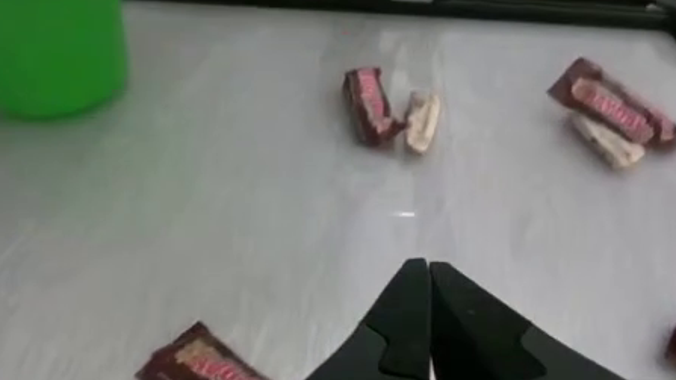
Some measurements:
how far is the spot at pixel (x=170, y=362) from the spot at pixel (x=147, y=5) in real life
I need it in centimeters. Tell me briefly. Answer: The estimated distance from the spot at pixel (x=170, y=362) to the spot at pixel (x=147, y=5) is 42.7cm.
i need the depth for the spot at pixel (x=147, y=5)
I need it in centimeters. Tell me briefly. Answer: The estimated depth of the spot at pixel (x=147, y=5) from the camera is 55.4cm.
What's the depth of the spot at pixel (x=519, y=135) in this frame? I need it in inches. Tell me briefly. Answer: The distance between the lens and the spot at pixel (x=519, y=135) is 16.4in.
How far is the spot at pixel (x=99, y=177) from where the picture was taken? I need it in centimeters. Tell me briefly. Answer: The camera is separated from the spot at pixel (x=99, y=177) by 37.8cm.
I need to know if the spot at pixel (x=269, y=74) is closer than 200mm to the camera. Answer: no
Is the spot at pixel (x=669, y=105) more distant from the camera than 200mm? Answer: yes
